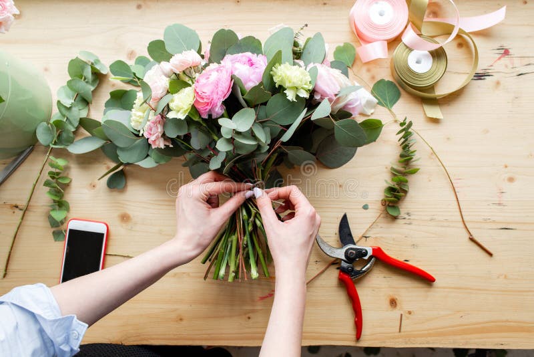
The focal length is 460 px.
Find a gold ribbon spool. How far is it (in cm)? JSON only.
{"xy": [429, 89], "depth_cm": 76.0}
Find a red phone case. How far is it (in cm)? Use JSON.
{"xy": [65, 243], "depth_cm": 76.5}
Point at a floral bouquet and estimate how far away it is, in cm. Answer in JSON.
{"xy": [233, 120], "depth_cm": 60.1}
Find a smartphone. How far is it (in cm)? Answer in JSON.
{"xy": [83, 249], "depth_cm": 76.3}
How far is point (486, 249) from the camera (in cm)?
74.4
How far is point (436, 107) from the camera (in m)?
0.757
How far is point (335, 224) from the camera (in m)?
0.752
